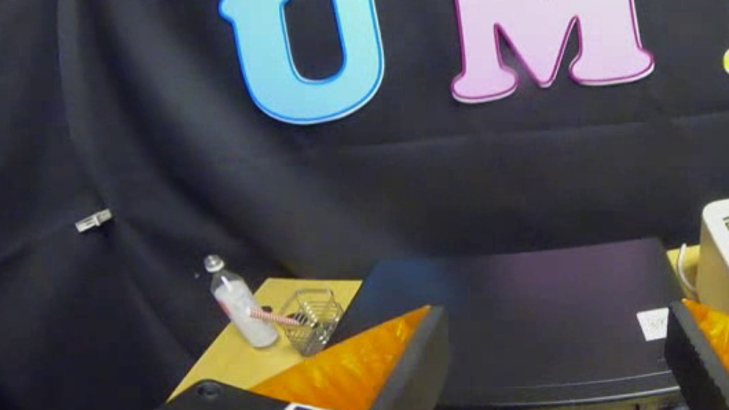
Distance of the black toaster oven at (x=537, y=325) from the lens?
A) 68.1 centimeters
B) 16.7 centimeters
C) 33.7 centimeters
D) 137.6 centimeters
C)
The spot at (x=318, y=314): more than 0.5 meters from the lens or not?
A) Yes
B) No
A)
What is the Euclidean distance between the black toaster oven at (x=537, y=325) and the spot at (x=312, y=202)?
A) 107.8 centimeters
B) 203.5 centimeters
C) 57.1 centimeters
C)
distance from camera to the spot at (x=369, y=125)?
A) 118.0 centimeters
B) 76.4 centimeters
B)
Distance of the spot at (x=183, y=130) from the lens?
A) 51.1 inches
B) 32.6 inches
B)
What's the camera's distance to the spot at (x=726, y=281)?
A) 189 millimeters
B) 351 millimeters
B)
